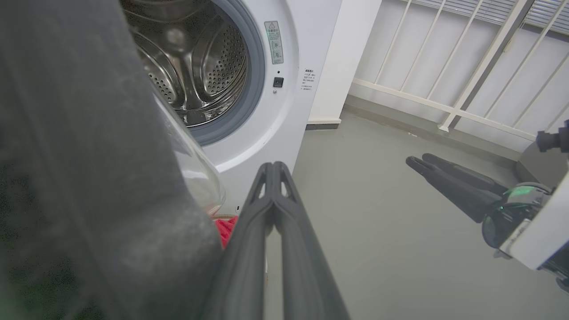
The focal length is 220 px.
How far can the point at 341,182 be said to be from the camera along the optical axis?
1.006 meters

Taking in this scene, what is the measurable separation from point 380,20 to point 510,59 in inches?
30.99

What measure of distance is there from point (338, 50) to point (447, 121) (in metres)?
0.937

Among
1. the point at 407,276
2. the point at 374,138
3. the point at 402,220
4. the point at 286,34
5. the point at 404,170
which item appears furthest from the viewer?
the point at 374,138

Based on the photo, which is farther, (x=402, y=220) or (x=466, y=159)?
(x=466, y=159)

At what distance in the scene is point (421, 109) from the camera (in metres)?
1.576

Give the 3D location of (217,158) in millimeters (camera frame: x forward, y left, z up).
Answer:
(551, 165, -11)

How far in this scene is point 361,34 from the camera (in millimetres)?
1159

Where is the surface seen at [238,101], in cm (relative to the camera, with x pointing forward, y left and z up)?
(51.6, 10.5, 12.4)

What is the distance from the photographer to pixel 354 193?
0.964 meters

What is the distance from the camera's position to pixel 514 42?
1.135 metres

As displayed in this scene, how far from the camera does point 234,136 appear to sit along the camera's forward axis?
53.9 cm

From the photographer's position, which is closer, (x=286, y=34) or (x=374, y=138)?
(x=286, y=34)

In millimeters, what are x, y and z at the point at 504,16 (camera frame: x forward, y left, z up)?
(1098, -1192, 744)

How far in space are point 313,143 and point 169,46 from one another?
814 millimetres

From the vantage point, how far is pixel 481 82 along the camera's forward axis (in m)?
1.292

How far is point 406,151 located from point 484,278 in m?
0.765

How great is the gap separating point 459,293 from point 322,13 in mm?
891

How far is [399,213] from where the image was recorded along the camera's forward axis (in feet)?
2.994

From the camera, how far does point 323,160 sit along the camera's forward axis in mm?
1119

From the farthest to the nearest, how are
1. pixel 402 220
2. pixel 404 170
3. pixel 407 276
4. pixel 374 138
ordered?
pixel 374 138 > pixel 404 170 > pixel 402 220 > pixel 407 276

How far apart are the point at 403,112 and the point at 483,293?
125.6cm

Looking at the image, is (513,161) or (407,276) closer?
(407,276)
